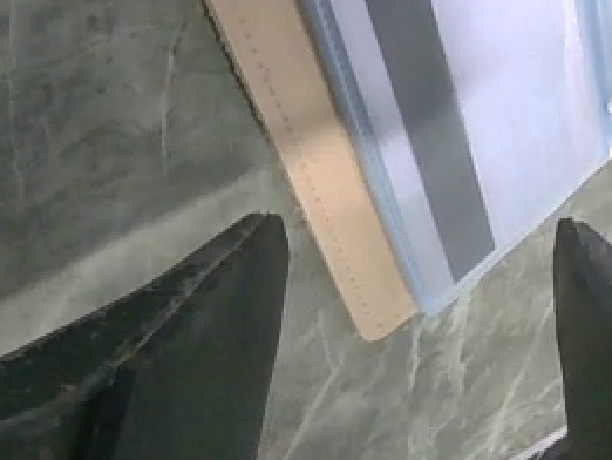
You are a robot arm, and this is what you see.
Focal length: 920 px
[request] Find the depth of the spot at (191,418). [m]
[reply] Roughly 0.092 m.
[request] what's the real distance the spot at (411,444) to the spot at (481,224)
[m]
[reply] Roughly 0.070 m.
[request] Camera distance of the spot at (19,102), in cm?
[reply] Roughly 14.1 cm.
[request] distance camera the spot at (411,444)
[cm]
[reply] Roughly 23.7 cm.
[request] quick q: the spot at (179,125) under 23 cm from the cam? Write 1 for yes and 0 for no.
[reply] 1
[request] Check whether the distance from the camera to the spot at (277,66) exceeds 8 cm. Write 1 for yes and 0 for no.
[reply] 1
